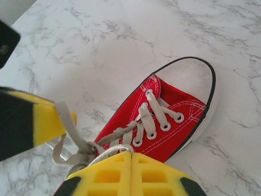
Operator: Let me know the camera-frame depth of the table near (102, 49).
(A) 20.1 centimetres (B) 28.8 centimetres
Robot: (B) 28.8 centimetres
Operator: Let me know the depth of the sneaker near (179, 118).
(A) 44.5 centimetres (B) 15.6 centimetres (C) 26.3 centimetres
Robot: (B) 15.6 centimetres
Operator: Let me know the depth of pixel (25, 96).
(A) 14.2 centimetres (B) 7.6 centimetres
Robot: (A) 14.2 centimetres
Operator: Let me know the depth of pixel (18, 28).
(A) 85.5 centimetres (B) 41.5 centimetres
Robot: (B) 41.5 centimetres
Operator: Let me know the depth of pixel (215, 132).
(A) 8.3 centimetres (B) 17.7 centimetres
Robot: (B) 17.7 centimetres
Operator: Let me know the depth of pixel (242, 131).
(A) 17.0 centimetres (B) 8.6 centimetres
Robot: (A) 17.0 centimetres
